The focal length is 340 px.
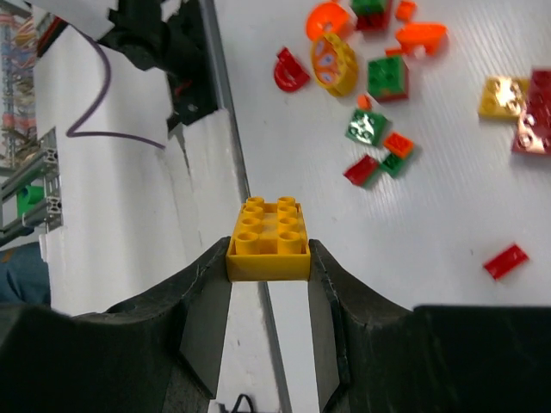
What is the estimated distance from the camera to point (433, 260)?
323 millimetres

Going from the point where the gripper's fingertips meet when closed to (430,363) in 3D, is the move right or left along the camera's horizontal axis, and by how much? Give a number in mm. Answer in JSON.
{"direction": "right", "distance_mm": 19}

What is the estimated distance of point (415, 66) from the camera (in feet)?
1.128

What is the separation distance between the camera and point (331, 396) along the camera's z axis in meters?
0.073

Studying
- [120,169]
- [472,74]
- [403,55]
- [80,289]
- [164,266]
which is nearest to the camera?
[472,74]

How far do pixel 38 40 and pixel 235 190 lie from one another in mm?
799

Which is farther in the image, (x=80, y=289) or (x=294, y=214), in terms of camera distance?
(x=80, y=289)

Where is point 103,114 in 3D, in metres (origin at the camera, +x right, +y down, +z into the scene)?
(-0.363, -0.183, 0.682)

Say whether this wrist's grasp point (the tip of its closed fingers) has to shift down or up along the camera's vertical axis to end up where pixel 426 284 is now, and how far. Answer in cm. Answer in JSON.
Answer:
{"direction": "down", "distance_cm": 5.8}

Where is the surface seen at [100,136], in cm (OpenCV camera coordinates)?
(-37.2, -14.0, 68.6)

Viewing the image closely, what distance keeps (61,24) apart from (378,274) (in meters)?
0.916

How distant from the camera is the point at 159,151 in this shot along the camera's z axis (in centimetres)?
57.9

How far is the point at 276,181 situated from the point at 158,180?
0.252m

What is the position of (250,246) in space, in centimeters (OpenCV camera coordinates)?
(-1.3, 1.7, 13.5)

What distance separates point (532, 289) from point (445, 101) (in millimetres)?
184

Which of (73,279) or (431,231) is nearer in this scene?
(431,231)

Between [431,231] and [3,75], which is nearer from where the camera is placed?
[431,231]

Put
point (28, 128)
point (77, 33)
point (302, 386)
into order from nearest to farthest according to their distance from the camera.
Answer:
point (302, 386) → point (77, 33) → point (28, 128)

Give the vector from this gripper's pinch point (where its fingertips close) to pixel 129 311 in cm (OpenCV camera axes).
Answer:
(-2.7, 0.4, -7.8)

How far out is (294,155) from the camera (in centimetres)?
41.9

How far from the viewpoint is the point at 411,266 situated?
0.334 meters

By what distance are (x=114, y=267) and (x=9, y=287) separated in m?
0.518

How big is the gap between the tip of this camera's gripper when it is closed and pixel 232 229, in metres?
0.319

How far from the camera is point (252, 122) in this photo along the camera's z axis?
459 millimetres

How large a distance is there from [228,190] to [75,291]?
0.468m

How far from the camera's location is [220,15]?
0.508 metres

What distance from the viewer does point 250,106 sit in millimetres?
462
